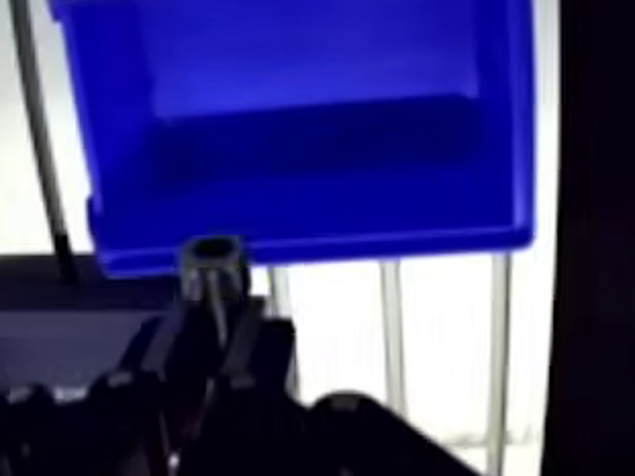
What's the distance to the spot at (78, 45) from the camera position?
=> 0.280m
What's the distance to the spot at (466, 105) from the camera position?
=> 0.311m
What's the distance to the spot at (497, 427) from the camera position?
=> 0.385m
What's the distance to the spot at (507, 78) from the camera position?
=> 0.254m
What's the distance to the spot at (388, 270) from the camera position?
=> 0.353m
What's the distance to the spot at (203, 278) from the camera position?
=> 0.164m
